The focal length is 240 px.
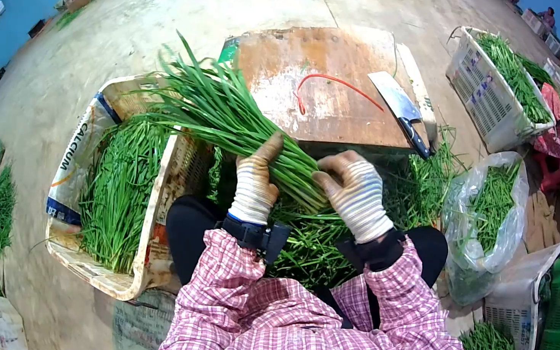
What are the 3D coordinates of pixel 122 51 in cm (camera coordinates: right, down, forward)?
(-125.2, -96.2, 134.6)

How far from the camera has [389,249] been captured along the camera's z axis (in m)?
0.308

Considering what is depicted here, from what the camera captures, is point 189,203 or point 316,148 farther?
point 316,148

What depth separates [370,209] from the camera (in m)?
0.313

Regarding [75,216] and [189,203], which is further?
[75,216]

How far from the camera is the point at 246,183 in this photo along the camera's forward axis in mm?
345

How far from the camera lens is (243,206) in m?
0.346

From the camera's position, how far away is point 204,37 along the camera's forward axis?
1.284 metres

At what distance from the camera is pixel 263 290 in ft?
1.486

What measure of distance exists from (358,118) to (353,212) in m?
0.294

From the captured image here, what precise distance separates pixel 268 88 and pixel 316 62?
166 millimetres

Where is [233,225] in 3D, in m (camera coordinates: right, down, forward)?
(-0.069, 0.076, 0.338)

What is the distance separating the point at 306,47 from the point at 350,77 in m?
0.170

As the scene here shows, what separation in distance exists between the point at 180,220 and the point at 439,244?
1.771ft

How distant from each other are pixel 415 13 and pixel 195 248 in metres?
2.259

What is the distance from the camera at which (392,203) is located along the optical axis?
2.144ft

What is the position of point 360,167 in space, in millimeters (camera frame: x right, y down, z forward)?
(111, -10, 314)

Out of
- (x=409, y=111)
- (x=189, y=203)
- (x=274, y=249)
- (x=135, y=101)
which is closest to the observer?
(x=274, y=249)

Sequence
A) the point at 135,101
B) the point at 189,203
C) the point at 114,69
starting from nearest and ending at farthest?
the point at 189,203, the point at 135,101, the point at 114,69

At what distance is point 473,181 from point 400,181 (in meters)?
0.303

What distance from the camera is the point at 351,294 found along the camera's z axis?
44.8 centimetres

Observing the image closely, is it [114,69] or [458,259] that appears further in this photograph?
[114,69]

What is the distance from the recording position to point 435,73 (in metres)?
1.137
